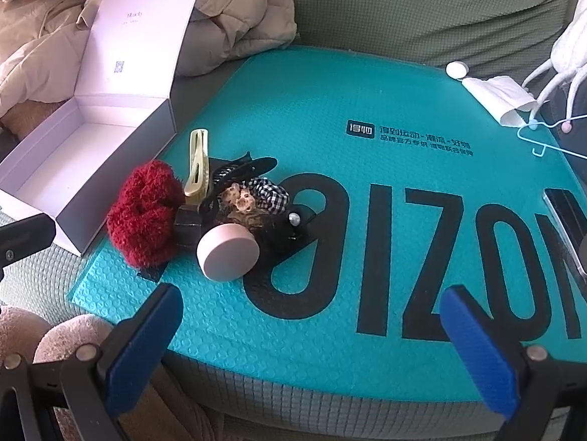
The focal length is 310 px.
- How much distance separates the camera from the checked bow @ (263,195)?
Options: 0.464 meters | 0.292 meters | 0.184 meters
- 0.292 meters
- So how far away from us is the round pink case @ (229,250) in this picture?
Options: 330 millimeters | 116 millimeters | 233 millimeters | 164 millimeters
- 233 millimeters
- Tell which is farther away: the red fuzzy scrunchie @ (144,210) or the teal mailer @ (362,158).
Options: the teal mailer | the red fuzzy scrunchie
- the teal mailer
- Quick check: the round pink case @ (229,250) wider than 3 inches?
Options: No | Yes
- No
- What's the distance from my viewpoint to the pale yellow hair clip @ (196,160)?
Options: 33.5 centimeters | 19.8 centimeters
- 33.5 centimeters
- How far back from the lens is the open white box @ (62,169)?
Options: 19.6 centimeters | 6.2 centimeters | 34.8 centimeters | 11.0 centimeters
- 34.8 centimeters
